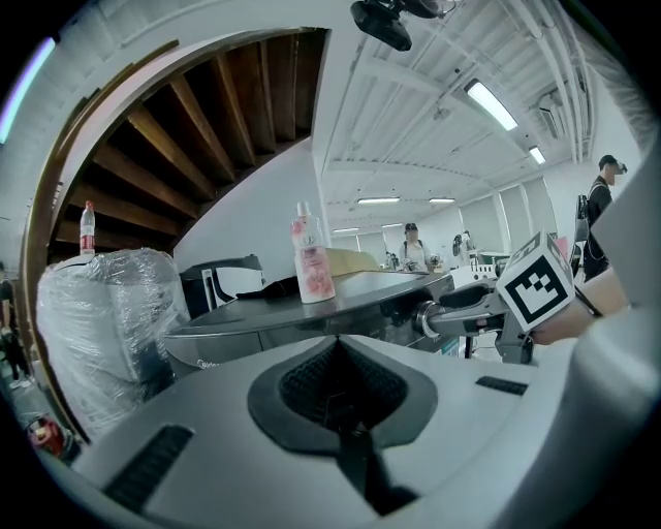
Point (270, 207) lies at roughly 1.52 m from the camera.
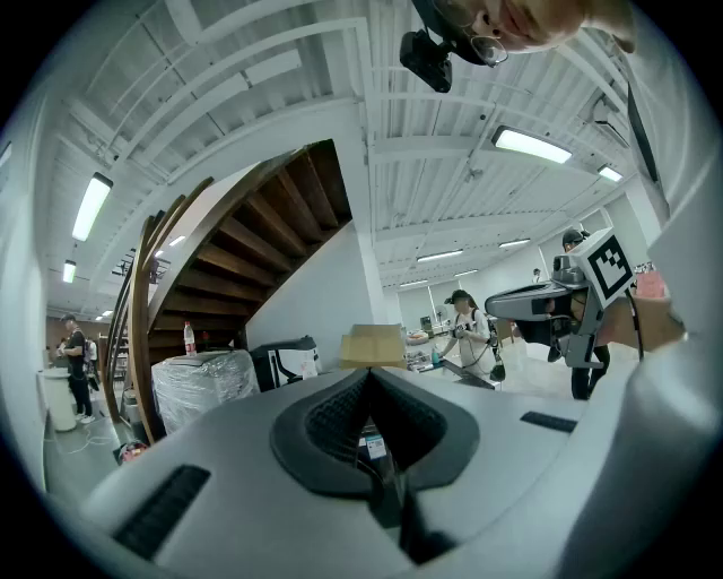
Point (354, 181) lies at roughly 1.38 m from the camera.
